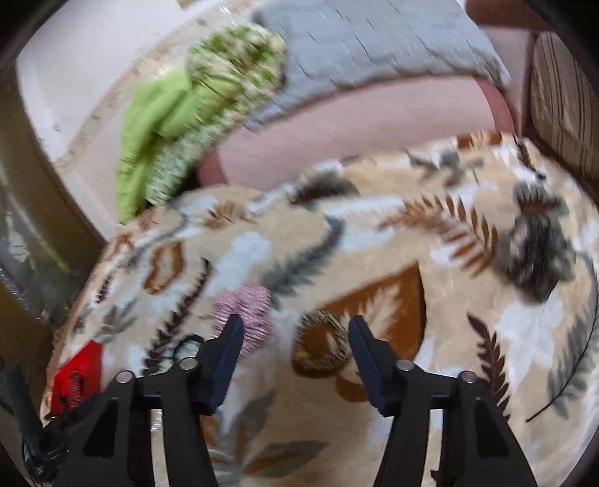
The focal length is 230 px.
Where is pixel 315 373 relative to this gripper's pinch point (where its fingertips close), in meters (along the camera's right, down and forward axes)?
(0.018, 0.067, 0.062)

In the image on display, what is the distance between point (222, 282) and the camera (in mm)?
331

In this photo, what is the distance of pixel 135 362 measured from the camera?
27.2 cm

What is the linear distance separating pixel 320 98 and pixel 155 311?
495mm

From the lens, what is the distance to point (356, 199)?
0.346 metres

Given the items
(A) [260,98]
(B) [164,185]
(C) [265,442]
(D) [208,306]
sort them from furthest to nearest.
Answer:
(B) [164,185]
(A) [260,98]
(D) [208,306]
(C) [265,442]

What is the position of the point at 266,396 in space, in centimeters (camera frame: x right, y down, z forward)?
(-2.7, 12.9, 18.9)

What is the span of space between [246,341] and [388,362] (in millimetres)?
177

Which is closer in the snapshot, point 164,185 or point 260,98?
point 260,98

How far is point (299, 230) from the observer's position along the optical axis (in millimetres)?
338

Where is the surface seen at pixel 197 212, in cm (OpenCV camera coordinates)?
(-21.4, -10.3, 46.6)

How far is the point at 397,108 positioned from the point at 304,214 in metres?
0.290

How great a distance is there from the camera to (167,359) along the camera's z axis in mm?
261

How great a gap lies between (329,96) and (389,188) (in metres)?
0.222

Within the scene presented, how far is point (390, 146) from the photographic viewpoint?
0.377m

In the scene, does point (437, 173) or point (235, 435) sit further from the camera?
point (437, 173)

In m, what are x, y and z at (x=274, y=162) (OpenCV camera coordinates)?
(-0.041, -0.194, 0.433)

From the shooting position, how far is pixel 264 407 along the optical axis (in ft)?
0.591

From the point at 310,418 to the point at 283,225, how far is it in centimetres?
27.0

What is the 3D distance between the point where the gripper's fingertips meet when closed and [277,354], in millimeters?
110

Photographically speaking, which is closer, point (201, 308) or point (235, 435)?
point (235, 435)

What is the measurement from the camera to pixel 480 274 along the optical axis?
18.9 cm

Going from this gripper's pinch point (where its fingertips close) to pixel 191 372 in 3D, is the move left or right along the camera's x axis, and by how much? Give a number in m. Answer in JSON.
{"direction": "left", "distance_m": 0.038}

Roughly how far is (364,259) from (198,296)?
24.6 cm

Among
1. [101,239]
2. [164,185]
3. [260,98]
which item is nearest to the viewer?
[260,98]

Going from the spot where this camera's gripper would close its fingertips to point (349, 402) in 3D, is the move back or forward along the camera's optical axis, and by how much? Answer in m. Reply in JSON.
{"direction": "forward", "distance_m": 0.035}

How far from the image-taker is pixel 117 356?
293 millimetres
